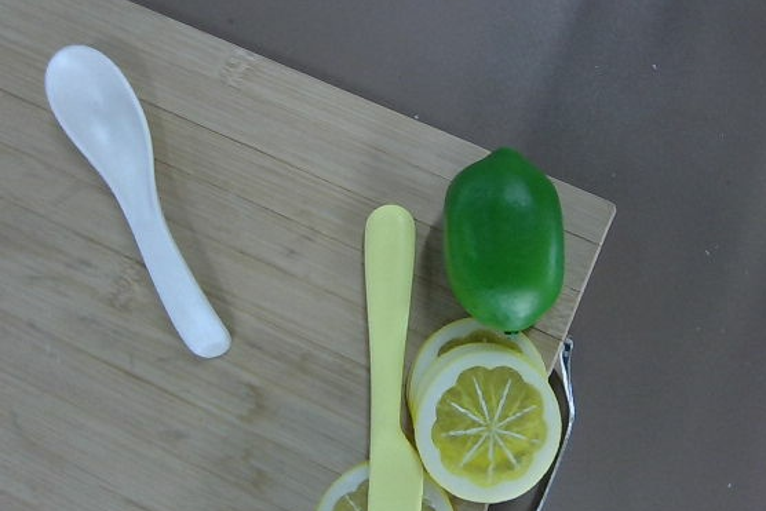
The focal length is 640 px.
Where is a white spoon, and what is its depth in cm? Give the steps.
Location: (92, 101)
Edges: (63, 48), (230, 343)
Apparent size = √((230 − 63)² + (343 − 48)²) = 339 px
Real size ≈ 14.8 cm
Depth = focal length × real size / apparent size = 640 × 14.8 / 339 = 27.9 cm
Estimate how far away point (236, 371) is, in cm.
27.6
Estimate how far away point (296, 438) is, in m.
0.271
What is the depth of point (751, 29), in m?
0.310
